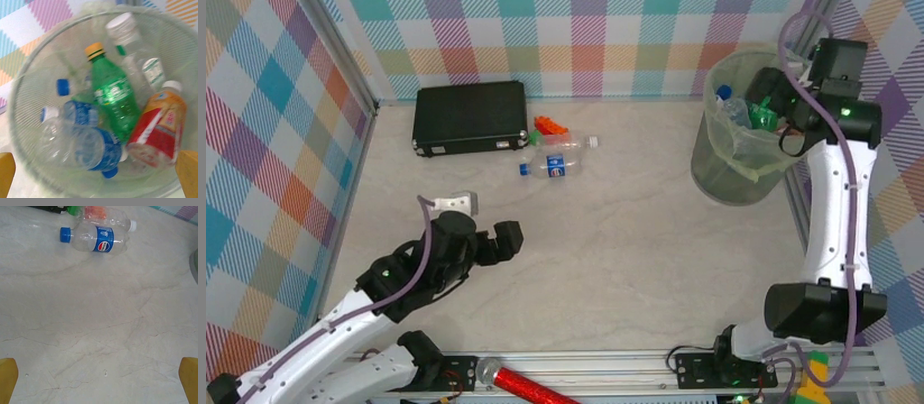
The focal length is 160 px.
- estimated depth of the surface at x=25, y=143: 197 mm
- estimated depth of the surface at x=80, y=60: 311 mm
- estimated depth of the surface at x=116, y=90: 242 mm
